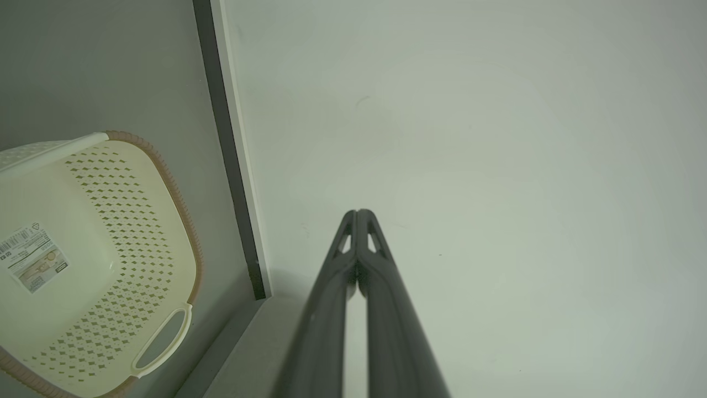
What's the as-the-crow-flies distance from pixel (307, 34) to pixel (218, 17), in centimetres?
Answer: Approx. 17.4cm
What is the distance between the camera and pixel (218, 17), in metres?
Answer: Approx. 0.490m
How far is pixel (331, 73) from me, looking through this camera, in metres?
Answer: Approx. 0.522m
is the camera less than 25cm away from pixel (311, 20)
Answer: Nope
